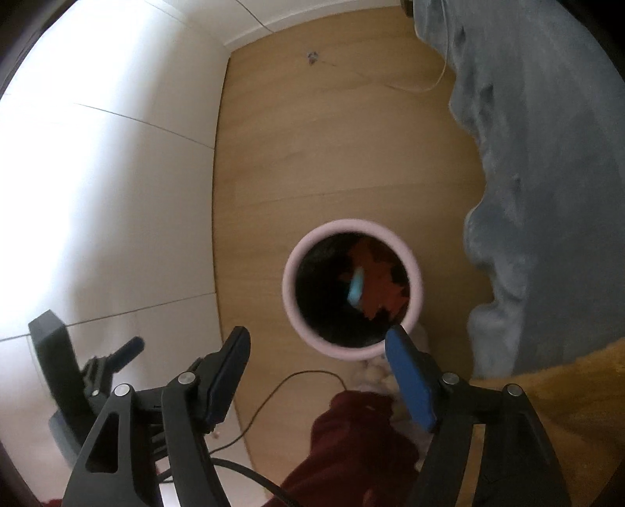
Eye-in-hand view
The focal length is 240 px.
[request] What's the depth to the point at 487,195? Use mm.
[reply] Around 247 millimetres.
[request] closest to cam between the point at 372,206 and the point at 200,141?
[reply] The point at 372,206.
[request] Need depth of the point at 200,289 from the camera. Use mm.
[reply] Around 593 millimetres.
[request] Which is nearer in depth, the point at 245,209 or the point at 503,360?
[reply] The point at 503,360.
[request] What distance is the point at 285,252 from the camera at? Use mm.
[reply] Around 558 millimetres.
